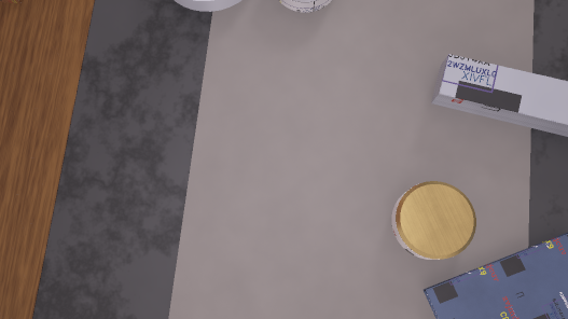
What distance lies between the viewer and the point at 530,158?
637 mm

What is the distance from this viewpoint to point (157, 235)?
0.628 metres

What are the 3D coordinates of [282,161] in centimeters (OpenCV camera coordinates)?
(-0.2, 0.2, 64.1)

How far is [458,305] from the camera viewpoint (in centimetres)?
59.1

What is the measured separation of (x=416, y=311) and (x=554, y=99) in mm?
279

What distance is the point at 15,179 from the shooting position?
5.282 ft

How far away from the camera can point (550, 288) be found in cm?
59.3

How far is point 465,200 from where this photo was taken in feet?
1.941

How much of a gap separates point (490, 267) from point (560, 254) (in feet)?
0.247

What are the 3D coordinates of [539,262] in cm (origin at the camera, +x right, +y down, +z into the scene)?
(27.5, 11.1, 59.8)

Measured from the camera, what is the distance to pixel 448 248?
582 millimetres

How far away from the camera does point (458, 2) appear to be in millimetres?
676

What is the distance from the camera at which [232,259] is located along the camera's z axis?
0.618 metres

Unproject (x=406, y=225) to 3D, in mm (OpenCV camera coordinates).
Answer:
(132, 72, 587)
